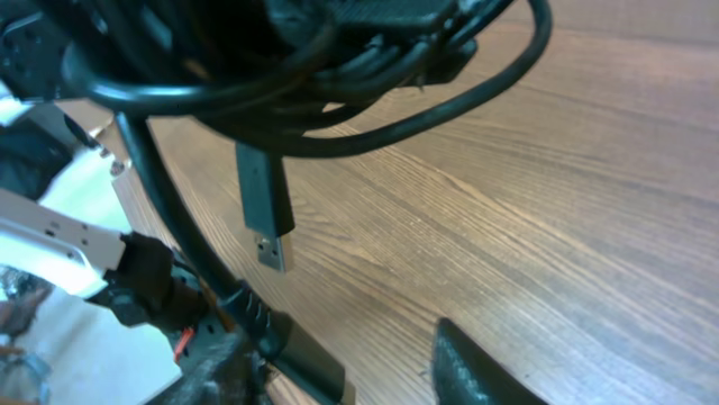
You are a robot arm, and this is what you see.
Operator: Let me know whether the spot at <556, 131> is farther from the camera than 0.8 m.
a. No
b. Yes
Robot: a
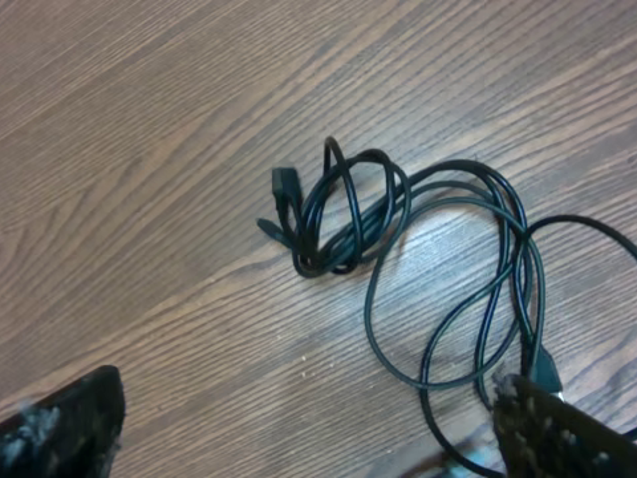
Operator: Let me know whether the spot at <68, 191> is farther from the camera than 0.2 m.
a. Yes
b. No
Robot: a
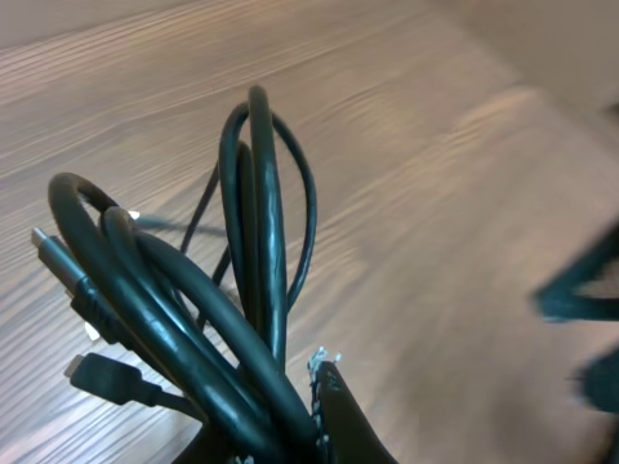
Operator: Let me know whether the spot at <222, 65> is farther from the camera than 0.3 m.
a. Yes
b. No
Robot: a
